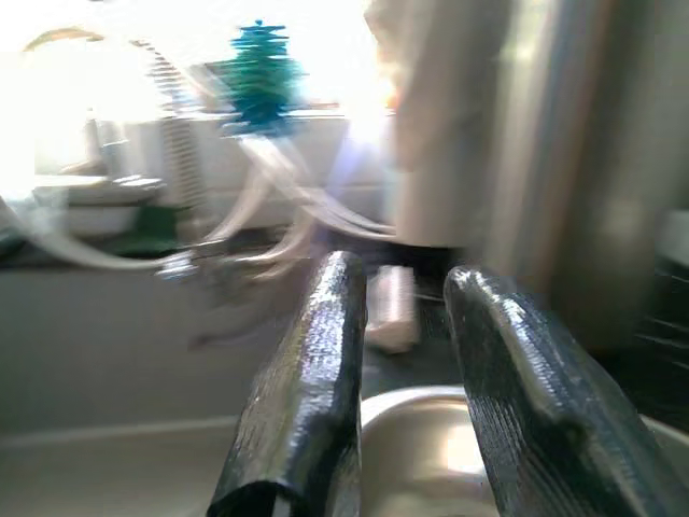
Depth-wise, the spot at pixel (488,154) or the spot at pixel (355,231): which comes first? the spot at pixel (488,154)
What's the camera depth reading for the spot at pixel (349,307)? A rough figure will do. 0.07m
Which is the more distant of the spot at pixel (325,401) and the spot at pixel (179,163)? the spot at pixel (179,163)
